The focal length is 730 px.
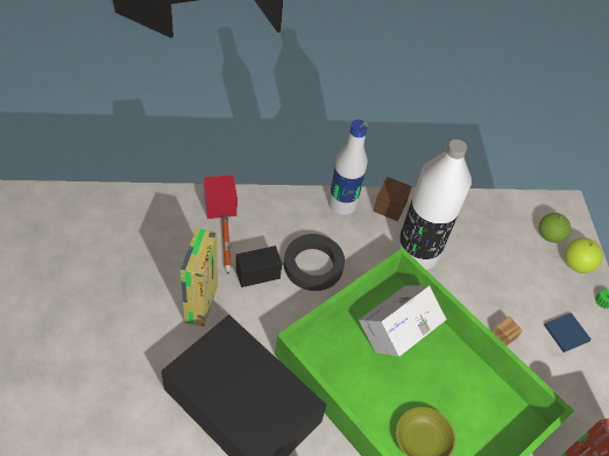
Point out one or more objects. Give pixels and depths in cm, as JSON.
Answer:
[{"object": "marker", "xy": [226, 243], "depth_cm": 140.1}, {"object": "cube", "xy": [391, 198], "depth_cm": 145.0}, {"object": "box", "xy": [243, 398], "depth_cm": 115.5}, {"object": "bottle", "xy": [436, 205], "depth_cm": 125.8}]

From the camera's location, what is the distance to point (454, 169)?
1.212 meters

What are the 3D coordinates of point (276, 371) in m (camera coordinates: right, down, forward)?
(-0.046, 0.234, 1.187)

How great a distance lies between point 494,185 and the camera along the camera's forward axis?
2.520m

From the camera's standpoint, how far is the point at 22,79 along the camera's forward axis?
261.9 centimetres

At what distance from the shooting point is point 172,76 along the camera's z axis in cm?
269.9

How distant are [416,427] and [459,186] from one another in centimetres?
41.0

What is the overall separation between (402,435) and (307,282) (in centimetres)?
32.2

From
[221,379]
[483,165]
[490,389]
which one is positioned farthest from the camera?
[483,165]

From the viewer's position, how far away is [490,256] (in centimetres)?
145.6

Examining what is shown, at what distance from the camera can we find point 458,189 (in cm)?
123.0

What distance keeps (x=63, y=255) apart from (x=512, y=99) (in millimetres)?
1974

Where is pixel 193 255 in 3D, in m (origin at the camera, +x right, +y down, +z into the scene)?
(-0.181, 0.045, 1.184)

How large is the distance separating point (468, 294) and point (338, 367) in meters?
0.303

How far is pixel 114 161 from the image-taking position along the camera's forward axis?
7.980ft

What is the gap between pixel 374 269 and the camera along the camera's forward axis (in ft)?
4.337

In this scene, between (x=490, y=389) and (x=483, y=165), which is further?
(x=483, y=165)

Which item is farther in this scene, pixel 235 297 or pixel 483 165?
pixel 483 165
